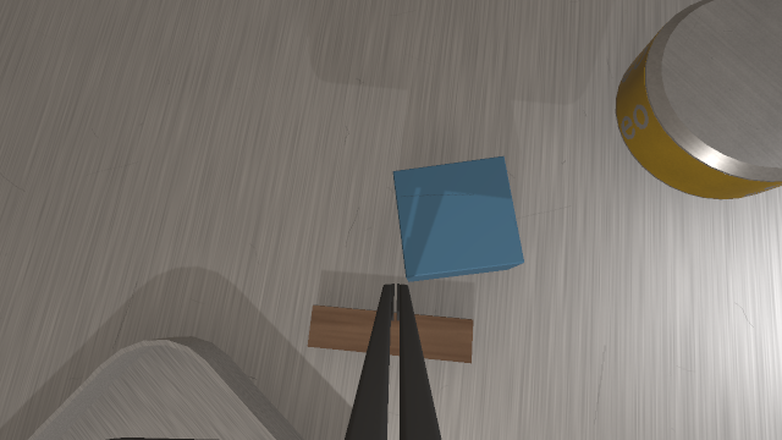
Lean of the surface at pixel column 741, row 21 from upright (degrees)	90°
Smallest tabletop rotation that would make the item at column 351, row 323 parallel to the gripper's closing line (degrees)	4°
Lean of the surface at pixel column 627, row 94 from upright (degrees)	0°
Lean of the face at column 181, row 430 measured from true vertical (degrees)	90°
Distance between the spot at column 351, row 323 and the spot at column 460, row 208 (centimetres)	7 cm
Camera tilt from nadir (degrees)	13°
